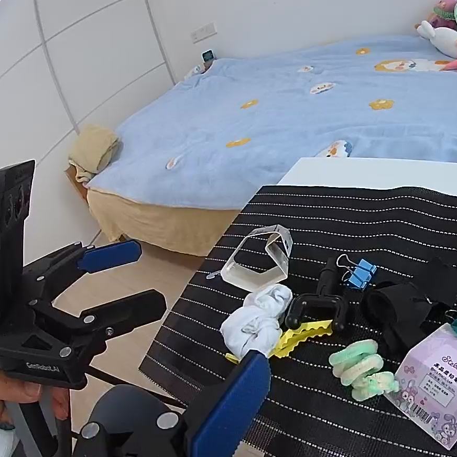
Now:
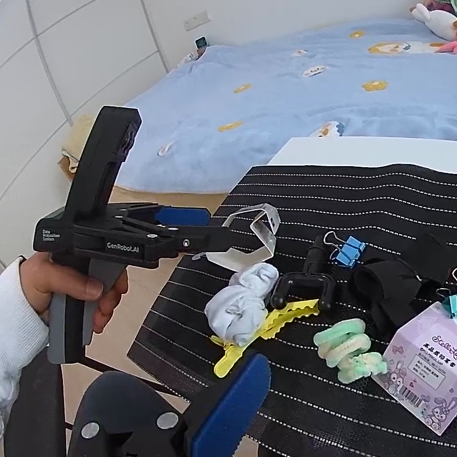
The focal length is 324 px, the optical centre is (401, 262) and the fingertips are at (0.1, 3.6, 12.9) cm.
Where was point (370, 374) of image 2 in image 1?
[383, 392]
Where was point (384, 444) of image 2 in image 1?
out of view
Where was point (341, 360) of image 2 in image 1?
[356, 379]
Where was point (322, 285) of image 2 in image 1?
[335, 306]
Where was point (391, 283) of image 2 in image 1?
[403, 306]
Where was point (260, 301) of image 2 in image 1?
[274, 321]
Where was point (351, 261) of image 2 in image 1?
[363, 283]
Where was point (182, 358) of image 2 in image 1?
[196, 374]
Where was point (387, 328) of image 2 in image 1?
[399, 350]
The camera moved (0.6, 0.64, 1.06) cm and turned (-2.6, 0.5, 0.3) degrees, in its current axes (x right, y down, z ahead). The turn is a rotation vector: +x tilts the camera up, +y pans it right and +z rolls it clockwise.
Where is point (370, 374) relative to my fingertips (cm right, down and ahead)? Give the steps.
In image 1: (383, 392)
Lens distortion: small
Corrected for the turn = (383, 392) rotated by (2.6, -0.5, -0.3) degrees = (381, 375)
Shift in x = 381 − 370 = 11 px
Pixels from centre = 381 − 401 = -20 px
Depth = (focal length × move right − pixels from centre × move ahead) ÷ shift = (324 × 0.6 − (-20) × 1.06) ÷ 11 = (194.4 − (-21.2)) ÷ 11 = 215.6 ÷ 11 = 19.6 cm
Right of the camera ≈ -1.9 cm
Down from the camera ≈ 7.1 cm
Offset = (right, down, depth) − fingertips = (-1.9, 7.1, 19.6) − (0.1, 3.6, 12.9) = (-2.0, 3.5, 6.7) cm
Between the fingers? no
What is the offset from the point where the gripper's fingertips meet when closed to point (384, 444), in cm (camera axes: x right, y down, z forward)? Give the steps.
In image 1: out of view, so can't triangulate
Depth ≈ 18.1 cm
Right of the camera ≈ -1.1 cm
Down from the camera ≈ 11.5 cm
Offset = (right, down, depth) − fingertips = (-1.1, 11.5, 18.1) − (0.1, 3.6, 12.9) = (-1.2, 7.9, 5.2) cm
Between the fingers? no
